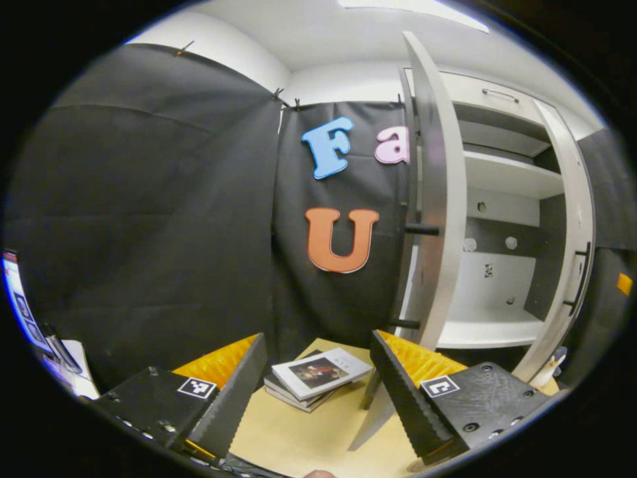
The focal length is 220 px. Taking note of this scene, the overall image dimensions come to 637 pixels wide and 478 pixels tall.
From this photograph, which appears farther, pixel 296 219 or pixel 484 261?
pixel 296 219

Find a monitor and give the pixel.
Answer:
[20,305]

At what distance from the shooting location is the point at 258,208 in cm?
89.8

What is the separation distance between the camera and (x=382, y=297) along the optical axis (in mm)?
877

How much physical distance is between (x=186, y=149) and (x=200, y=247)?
42.9 centimetres

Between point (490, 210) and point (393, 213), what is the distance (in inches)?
16.91

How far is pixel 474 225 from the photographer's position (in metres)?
0.518

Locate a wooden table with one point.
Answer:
[309,438]

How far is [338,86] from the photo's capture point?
1016mm

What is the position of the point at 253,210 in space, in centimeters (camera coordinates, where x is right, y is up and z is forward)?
(-28.0, 13.9, 87.9)

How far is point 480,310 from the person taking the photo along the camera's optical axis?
1.637ft

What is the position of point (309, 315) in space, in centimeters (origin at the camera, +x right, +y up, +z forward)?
(-4.6, -43.4, 99.7)

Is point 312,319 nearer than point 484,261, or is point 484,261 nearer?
point 484,261

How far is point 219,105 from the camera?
66.4 cm

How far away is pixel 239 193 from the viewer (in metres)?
0.827

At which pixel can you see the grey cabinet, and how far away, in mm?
(495,179), 395 mm

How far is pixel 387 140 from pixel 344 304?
905 mm

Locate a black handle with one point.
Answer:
[412, 229]

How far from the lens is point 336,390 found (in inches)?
19.42

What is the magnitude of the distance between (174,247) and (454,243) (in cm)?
79.4
